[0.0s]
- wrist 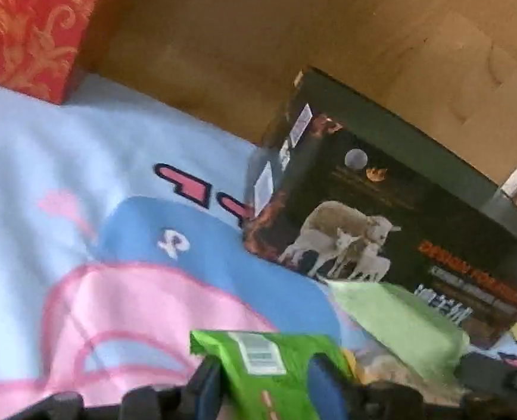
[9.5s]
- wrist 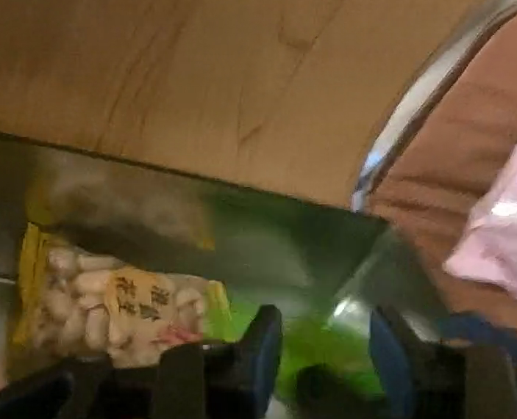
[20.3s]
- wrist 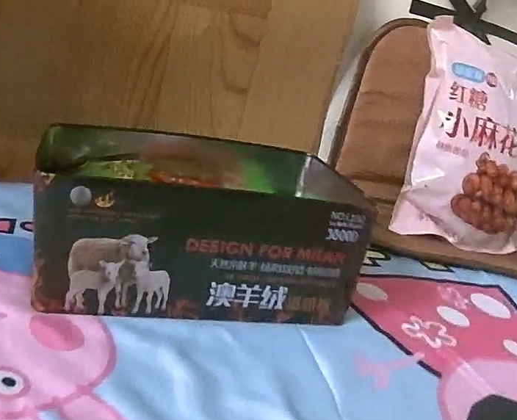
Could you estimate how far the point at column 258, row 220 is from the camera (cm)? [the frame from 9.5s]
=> 24.7 cm
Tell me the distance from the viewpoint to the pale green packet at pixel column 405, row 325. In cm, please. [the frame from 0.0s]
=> 22.1 cm
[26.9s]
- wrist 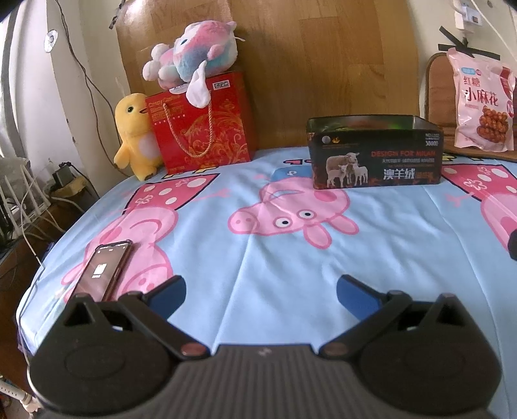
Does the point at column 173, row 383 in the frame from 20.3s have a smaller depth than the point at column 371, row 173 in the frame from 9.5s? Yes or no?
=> Yes
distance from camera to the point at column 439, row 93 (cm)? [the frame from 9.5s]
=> 39.3 cm
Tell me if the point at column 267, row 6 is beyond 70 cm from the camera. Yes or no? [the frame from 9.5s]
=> No
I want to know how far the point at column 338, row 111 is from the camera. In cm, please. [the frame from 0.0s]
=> 23.2 cm
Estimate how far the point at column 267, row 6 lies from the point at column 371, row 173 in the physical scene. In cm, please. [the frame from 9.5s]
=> 17.3 cm
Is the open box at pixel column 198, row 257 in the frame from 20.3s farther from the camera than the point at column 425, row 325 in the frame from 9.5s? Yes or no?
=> Yes
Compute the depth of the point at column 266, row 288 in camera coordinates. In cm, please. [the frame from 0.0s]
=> 21.3 cm
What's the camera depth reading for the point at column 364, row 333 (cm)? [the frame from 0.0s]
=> 22.1 cm
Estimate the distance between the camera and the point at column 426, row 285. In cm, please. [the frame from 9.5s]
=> 23.7 cm
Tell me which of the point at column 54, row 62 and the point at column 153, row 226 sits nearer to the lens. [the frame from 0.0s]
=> The point at column 153, row 226
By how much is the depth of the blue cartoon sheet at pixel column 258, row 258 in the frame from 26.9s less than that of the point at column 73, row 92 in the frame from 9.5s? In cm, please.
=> 10.2 cm
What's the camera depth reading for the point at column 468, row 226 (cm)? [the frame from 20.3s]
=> 55.0 cm
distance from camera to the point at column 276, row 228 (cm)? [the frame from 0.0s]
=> 22.2 cm
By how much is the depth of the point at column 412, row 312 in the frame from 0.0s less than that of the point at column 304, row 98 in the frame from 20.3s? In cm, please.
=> 33.5 cm
